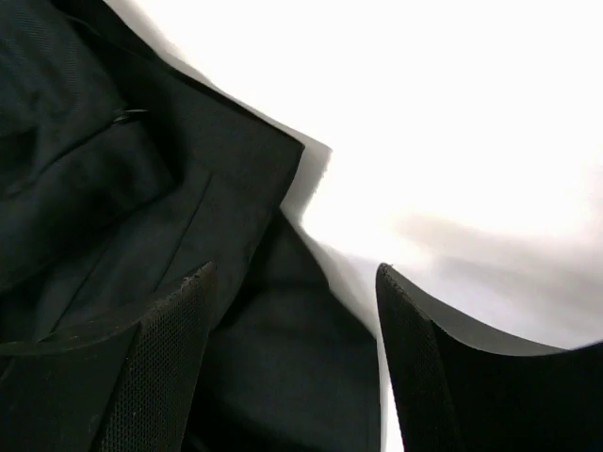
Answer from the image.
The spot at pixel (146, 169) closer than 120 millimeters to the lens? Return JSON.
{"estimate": false}
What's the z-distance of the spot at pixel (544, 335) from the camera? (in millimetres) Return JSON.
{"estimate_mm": 164}
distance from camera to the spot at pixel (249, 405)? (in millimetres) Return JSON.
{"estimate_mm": 219}
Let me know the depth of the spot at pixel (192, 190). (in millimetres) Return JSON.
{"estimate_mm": 205}
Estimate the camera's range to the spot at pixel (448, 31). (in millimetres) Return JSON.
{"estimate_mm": 164}
